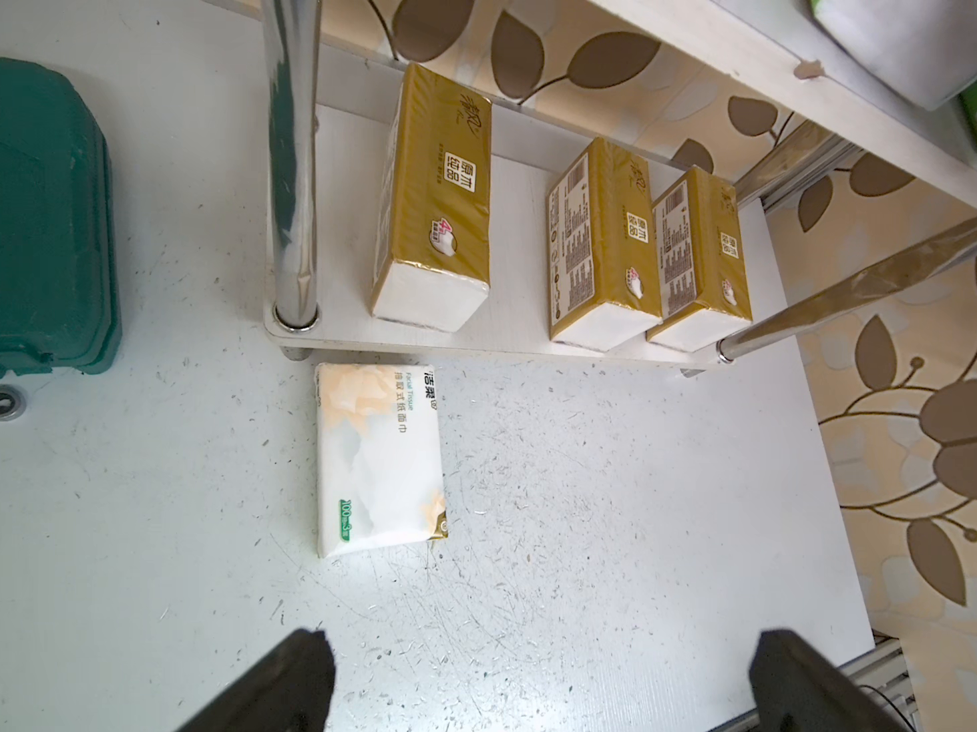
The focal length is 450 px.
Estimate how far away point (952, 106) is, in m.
0.239
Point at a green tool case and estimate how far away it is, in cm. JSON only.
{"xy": [27, 129], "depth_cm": 28.1}
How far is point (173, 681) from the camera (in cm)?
29.2
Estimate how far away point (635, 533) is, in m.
0.492
